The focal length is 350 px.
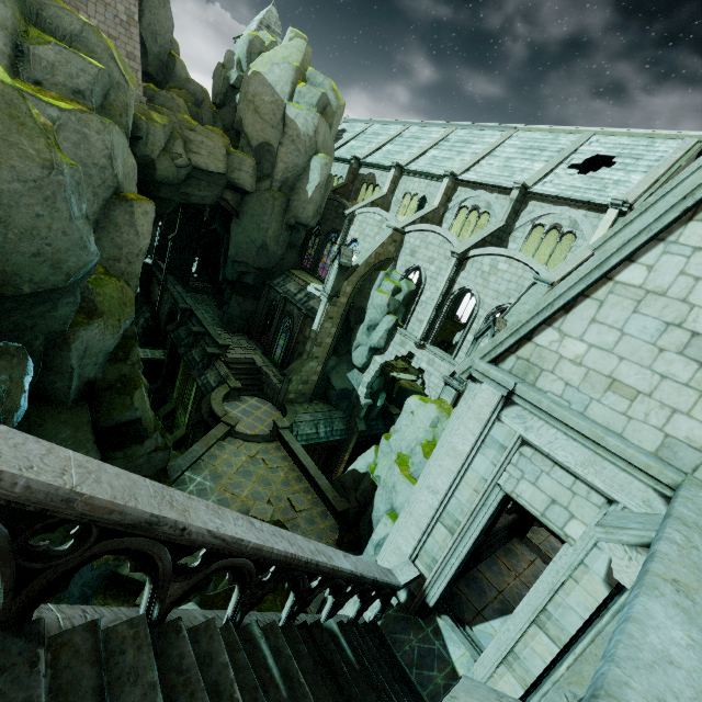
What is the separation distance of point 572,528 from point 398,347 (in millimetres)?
20350

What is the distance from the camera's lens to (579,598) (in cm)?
514

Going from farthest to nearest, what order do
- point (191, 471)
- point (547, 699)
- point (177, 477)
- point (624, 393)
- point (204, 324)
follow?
point (204, 324)
point (191, 471)
point (177, 477)
point (624, 393)
point (547, 699)

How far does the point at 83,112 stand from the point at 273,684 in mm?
17563

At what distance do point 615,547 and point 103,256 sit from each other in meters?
19.1

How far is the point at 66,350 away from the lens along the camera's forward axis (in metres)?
11.6

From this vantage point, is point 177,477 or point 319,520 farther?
point 319,520

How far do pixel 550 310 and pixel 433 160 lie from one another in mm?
29001

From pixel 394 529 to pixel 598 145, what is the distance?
28.2 meters

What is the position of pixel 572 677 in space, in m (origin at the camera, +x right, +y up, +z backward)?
(2.34, -3.46, -3.72)

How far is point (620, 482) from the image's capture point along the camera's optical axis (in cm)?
488

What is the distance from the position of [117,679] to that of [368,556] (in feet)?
25.1

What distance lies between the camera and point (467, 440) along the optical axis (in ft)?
20.9

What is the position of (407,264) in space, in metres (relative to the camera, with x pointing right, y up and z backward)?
(4.13, 6.29, -25.64)

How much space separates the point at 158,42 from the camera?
29047mm

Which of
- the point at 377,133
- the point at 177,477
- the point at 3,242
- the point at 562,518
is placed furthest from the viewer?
the point at 377,133

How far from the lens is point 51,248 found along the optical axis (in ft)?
27.9

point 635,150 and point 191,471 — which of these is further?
point 635,150

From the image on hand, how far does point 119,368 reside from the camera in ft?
48.8

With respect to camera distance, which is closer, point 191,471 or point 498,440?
point 498,440

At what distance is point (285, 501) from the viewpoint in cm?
1902

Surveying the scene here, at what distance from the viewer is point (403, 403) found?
36.0 m

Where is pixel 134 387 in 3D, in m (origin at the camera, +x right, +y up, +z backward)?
(-9.17, -1.55, -14.85)
